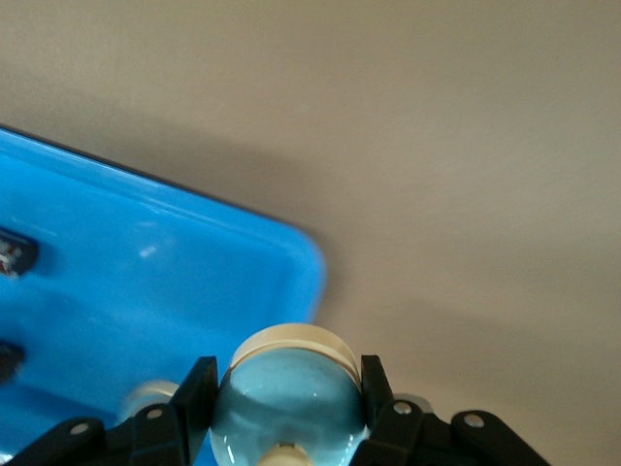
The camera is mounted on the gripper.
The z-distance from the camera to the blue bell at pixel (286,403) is 0.13 m.
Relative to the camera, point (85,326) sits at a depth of 0.31 m.
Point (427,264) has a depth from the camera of 0.29 m.
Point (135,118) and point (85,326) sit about 0.17 m from each other.
